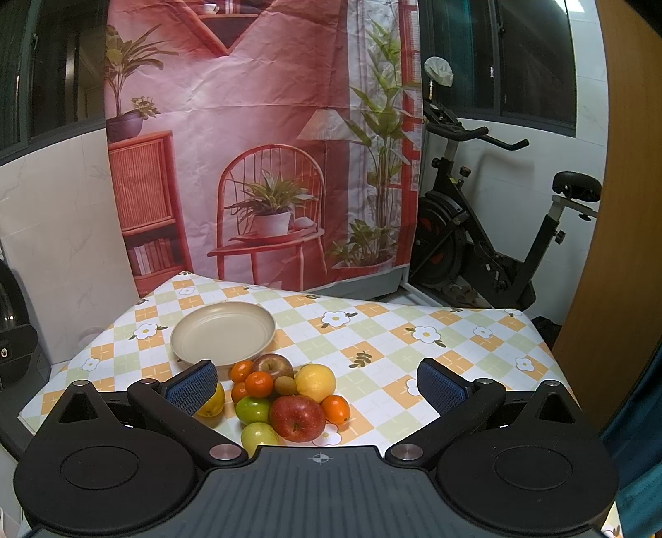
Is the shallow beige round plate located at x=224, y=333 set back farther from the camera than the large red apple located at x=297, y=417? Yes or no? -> Yes
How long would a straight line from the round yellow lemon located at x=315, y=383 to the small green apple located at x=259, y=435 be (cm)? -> ~10.7 cm
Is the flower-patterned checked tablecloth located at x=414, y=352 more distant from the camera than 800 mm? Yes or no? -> No
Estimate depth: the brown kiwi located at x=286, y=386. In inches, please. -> ~15.1 in
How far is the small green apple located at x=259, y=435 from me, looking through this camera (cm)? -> ~32.9 cm
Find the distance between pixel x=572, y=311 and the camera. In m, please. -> ~0.656 m
